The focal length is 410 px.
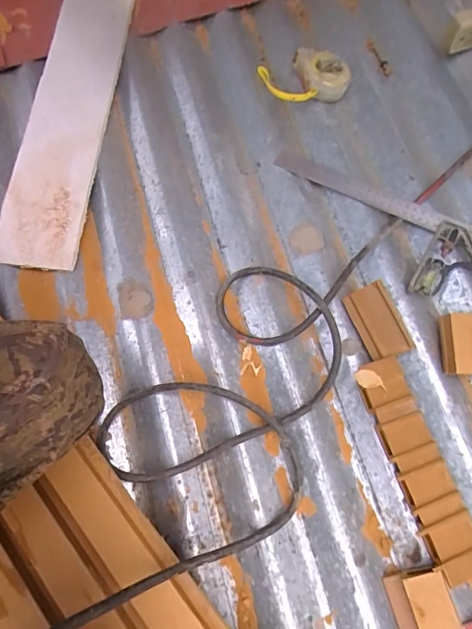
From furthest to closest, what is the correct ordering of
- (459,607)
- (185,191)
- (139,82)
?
(139,82) → (185,191) → (459,607)

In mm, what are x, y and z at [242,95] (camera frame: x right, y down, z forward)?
(9, -307, 581)

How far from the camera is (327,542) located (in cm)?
41.9

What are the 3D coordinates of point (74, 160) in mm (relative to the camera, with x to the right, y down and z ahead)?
(-220, -209, 562)

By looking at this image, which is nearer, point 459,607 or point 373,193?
point 459,607

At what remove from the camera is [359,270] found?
505 mm

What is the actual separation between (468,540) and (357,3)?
69.5 centimetres

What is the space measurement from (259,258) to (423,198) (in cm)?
21.4

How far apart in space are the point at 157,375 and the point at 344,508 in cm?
24.6

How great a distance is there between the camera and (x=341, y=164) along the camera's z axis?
0.534m

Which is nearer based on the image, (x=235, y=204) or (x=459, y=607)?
(x=459, y=607)

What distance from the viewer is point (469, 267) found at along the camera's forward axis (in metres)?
0.480

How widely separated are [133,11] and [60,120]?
20.5 centimetres

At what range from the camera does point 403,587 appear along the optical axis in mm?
401

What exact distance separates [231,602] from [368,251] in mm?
408

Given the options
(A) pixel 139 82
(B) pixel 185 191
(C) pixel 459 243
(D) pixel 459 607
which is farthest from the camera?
(A) pixel 139 82

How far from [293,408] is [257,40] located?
20.48 inches

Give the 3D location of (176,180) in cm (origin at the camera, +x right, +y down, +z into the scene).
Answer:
(-8.0, -18.0, 55.3)

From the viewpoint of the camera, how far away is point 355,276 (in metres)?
0.506

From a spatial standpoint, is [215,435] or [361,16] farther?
[361,16]

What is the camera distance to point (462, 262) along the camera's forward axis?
0.485 metres

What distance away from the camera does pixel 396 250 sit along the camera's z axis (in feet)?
1.642

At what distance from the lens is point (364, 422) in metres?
0.453
